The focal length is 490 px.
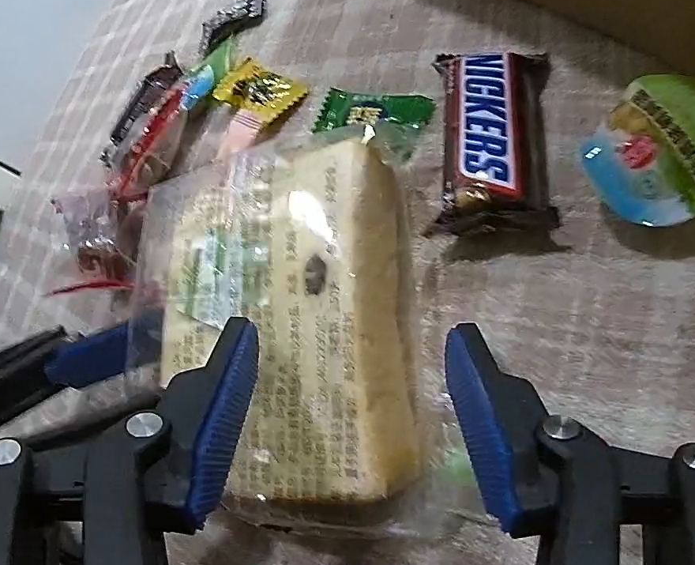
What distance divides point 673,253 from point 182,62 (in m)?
0.28

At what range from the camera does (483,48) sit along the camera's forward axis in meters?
0.16

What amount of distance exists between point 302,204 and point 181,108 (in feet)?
0.35

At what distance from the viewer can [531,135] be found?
129 millimetres

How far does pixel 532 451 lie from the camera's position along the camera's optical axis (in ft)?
0.25

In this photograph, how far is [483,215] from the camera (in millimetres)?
126

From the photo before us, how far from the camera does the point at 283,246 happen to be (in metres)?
0.14

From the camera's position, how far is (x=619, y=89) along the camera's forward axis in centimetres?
12.8

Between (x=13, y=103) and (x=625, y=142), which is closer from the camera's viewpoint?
(x=625, y=142)

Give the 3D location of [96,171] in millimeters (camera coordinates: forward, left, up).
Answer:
(279, 163, 67)

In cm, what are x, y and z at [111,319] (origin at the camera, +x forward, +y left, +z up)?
(22.2, 11.6, -2.2)

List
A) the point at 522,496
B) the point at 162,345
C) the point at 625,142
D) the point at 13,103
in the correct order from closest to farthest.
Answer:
the point at 522,496, the point at 625,142, the point at 162,345, the point at 13,103

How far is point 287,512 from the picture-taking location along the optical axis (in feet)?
0.39

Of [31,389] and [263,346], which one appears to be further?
[31,389]

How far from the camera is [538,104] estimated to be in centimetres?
14.2

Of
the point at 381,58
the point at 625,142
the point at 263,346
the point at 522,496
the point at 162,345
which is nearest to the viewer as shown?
the point at 522,496

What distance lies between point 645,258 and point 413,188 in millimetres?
79

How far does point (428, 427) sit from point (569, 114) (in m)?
0.10

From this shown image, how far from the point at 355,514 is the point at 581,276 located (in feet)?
0.28

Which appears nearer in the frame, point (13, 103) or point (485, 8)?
point (485, 8)

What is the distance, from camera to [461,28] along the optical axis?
6.53 inches

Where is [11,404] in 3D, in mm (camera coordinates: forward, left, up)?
(152, 128, -53)

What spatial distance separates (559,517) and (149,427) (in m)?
0.07
